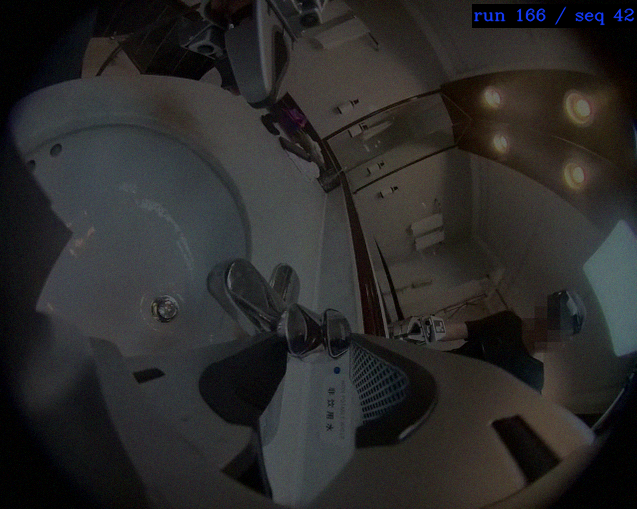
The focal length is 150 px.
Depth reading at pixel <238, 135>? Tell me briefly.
About 10.8 inches from the camera.
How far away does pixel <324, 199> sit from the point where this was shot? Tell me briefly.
27.6 inches.
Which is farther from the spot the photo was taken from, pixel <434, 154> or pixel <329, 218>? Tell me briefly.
Pixel <434, 154> is deeper.
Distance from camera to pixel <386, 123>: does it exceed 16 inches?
yes
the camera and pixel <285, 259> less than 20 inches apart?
yes
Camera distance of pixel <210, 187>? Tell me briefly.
Approximately 8.4 inches.
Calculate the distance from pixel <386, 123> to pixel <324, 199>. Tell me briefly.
About 36.2 inches.
